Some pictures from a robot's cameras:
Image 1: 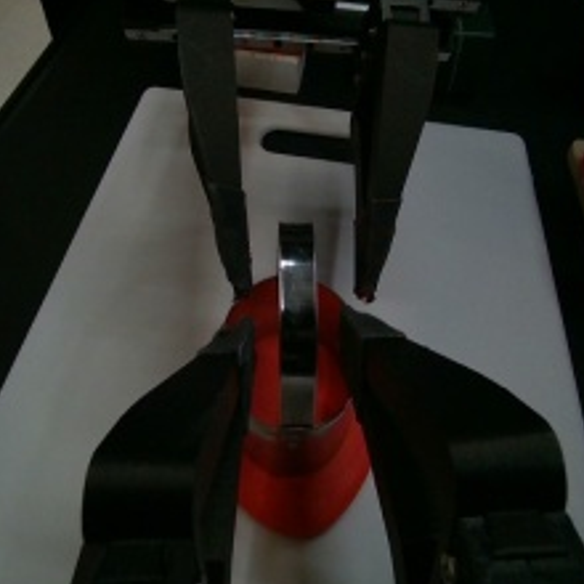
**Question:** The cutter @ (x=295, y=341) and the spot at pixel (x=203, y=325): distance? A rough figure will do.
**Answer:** 11 centimeters

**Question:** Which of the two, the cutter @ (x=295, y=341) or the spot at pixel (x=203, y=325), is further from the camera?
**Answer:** the spot at pixel (x=203, y=325)

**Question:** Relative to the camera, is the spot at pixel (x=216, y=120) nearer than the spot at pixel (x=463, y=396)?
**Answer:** no

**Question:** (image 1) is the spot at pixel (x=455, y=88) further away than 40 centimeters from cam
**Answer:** no

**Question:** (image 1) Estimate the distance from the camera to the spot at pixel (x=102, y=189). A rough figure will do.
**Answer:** 27 centimeters

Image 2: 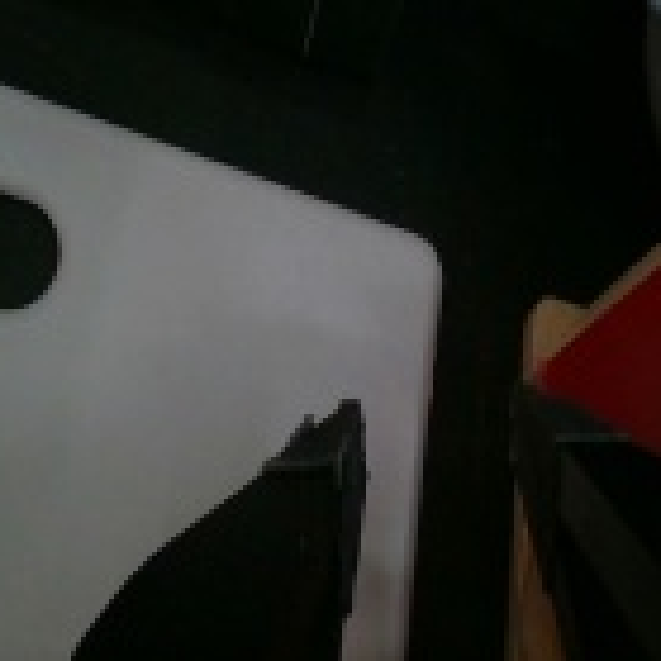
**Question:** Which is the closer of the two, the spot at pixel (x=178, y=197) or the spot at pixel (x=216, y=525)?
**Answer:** the spot at pixel (x=216, y=525)

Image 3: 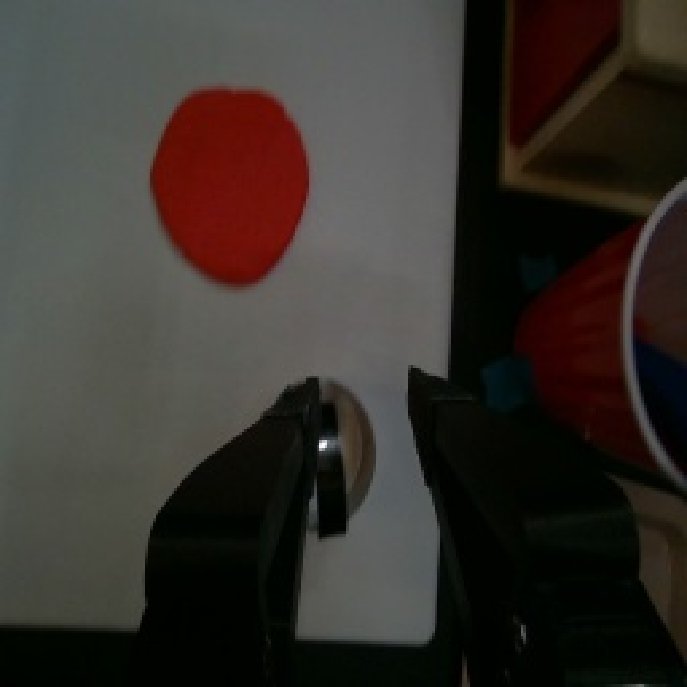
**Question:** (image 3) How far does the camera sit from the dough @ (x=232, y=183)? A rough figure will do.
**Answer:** 23 centimeters

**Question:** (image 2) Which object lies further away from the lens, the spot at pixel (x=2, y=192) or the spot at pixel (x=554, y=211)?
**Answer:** the spot at pixel (x=554, y=211)

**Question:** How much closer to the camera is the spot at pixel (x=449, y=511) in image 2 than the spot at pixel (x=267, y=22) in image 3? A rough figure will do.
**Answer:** 4 centimeters

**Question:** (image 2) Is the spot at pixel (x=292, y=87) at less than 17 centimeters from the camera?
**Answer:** no

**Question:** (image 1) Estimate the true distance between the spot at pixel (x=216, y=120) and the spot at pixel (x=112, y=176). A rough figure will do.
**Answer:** 15 centimeters

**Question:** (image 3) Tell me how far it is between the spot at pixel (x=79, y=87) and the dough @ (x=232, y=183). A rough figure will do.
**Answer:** 9 centimeters

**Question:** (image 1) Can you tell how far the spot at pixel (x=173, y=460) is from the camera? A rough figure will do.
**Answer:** 7 centimeters

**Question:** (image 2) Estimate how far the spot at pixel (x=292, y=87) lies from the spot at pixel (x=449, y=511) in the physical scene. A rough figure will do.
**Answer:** 10 centimeters

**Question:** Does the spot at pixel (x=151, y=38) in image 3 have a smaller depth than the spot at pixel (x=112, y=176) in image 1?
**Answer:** yes

